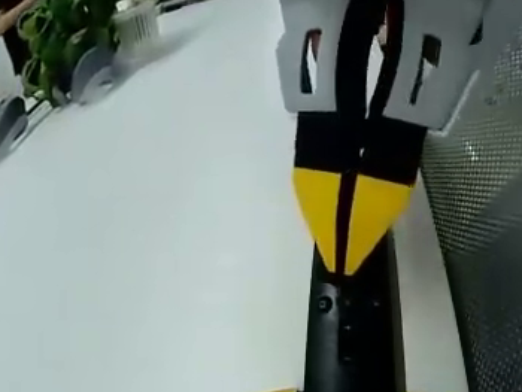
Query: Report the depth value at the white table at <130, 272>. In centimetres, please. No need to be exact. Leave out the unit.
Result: 19
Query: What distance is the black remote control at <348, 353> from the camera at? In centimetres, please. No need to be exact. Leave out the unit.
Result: 11
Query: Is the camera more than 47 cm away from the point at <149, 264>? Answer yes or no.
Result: No
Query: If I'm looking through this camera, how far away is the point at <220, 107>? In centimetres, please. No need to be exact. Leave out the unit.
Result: 32
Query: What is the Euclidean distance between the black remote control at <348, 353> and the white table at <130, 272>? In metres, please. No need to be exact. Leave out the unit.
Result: 0.15
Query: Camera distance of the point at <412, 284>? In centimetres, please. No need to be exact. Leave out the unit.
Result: 14
